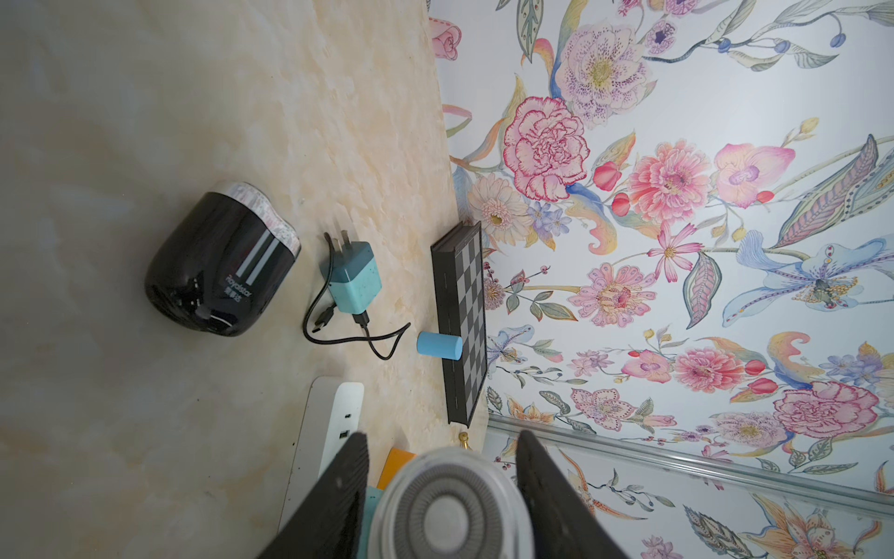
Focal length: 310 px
Query: For the teal charger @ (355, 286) to reach the white power strip, which vertical direction in the image does it need to move?
Result: down
Query: hand right of the teal charger? Answer yes or no.
Result: Yes
Query: If the gripper heads right from where it is now, is it moving away from the white power strip? Answer yes or no.
Result: Yes
